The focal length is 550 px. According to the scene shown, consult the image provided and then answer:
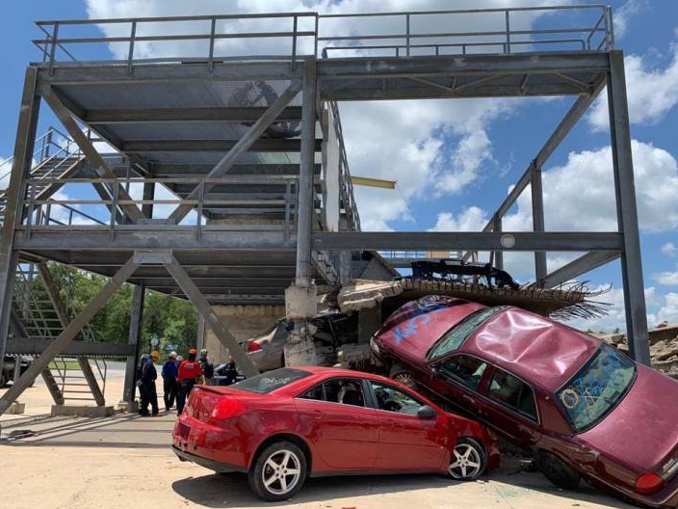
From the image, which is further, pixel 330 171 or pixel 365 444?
pixel 330 171

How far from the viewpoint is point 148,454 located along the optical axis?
8.03m

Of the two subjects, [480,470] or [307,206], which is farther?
[307,206]

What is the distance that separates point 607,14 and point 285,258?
7.46 meters

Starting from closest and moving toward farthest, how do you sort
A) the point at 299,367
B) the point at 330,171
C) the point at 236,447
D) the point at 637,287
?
1. the point at 236,447
2. the point at 299,367
3. the point at 637,287
4. the point at 330,171

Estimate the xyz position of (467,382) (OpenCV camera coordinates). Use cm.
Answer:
(170, 169, 731)

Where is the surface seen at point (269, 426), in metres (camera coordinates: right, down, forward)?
(-0.68, 1.67, 5.35)

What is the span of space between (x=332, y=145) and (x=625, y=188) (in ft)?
20.1

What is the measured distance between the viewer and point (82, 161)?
43.3ft

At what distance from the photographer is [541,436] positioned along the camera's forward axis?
250 inches

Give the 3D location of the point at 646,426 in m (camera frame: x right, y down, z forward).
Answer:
(3.34, 1.87, 6.00)

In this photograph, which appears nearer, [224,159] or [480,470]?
[480,470]

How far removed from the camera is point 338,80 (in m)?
10.5

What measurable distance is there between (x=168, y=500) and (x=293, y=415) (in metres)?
1.44

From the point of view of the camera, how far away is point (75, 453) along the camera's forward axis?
26.2ft

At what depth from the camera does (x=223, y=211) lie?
51.8 ft

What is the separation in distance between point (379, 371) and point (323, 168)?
159 inches

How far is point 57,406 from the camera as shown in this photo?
13350 millimetres

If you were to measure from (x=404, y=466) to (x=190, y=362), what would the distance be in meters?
7.35

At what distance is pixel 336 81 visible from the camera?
1100 cm

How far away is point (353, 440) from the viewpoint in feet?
19.2

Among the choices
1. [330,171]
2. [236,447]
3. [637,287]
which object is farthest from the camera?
[330,171]

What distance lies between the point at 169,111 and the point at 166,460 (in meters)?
7.21
